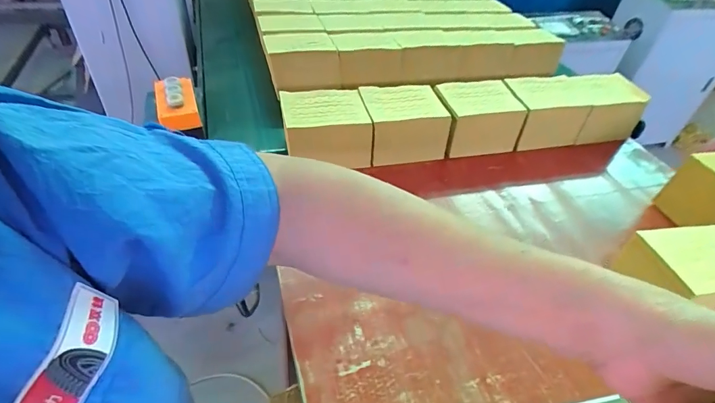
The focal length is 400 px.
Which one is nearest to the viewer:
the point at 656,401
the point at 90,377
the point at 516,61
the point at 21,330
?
the point at 21,330

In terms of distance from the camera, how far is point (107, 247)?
0.193 meters

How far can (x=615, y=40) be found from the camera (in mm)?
2059

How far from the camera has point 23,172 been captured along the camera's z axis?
167mm

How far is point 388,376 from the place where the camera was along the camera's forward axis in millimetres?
495

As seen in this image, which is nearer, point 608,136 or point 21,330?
point 21,330

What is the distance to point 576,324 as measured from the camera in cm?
22.2

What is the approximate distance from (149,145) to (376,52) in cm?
81.9

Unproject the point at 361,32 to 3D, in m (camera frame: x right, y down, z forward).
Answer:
(0.009, -0.426, 1.016)

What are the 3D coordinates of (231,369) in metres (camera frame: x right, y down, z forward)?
(-0.442, 0.590, 1.380)

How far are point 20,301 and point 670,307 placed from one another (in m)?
0.299

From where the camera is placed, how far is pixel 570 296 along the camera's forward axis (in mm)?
219

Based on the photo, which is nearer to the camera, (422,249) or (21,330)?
(21,330)

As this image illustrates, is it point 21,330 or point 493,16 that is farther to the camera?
point 493,16

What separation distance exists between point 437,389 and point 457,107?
0.582 metres

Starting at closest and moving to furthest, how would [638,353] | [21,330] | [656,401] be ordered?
[21,330]
[638,353]
[656,401]

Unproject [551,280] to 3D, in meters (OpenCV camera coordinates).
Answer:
(0.108, 0.044, 0.223)

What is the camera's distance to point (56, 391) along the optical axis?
6.91 inches

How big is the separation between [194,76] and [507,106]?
0.768m

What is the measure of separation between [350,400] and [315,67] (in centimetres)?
70.9

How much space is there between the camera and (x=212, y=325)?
141.1 cm

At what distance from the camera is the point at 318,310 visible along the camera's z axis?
56.3cm

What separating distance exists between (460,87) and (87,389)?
84.4 cm
